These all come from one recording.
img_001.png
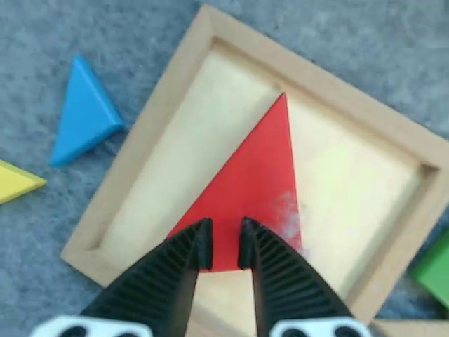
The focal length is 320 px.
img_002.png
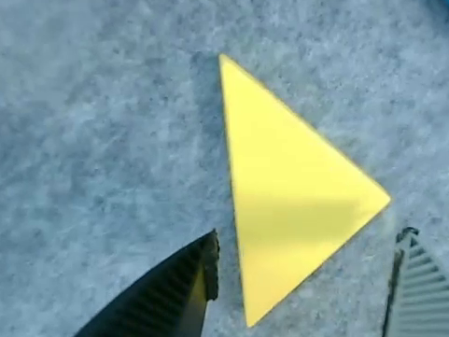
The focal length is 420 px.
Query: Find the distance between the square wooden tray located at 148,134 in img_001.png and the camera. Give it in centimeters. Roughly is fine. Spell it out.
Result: twelve centimetres
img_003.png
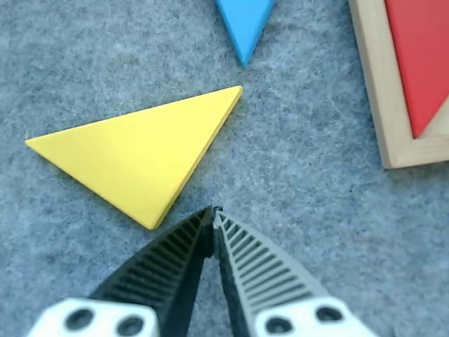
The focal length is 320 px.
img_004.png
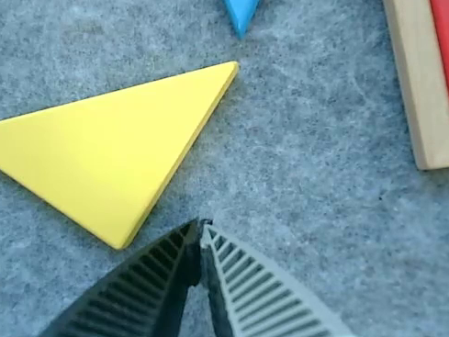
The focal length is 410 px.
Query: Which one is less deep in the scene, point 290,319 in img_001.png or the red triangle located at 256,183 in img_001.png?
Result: point 290,319 in img_001.png
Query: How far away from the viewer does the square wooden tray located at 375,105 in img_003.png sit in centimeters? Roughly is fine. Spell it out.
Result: twelve centimetres
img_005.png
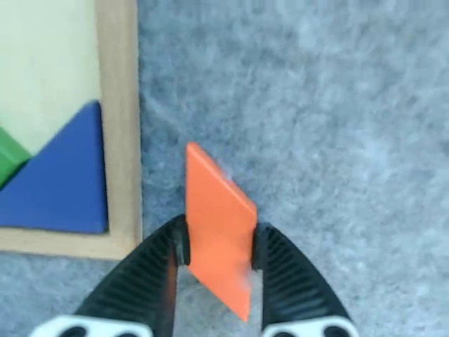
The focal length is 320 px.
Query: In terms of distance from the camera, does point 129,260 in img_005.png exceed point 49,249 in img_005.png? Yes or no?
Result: no
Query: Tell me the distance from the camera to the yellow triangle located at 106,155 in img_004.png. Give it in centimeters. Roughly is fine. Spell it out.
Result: twelve centimetres
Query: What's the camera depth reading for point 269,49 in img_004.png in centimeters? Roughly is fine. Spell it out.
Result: thirteen centimetres
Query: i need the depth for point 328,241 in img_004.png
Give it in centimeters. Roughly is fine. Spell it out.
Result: thirteen centimetres
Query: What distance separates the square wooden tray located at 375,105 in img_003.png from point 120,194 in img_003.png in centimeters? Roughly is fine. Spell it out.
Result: ten centimetres
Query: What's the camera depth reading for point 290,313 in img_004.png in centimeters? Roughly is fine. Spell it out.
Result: eight centimetres
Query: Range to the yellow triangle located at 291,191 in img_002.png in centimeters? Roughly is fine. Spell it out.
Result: thirteen centimetres
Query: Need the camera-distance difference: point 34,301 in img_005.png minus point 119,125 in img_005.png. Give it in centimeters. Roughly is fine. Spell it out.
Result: three centimetres
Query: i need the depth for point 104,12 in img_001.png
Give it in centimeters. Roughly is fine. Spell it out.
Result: twelve centimetres
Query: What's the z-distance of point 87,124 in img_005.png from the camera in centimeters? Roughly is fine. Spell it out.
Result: ten centimetres
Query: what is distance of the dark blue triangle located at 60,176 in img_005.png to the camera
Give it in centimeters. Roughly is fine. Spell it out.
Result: eleven centimetres
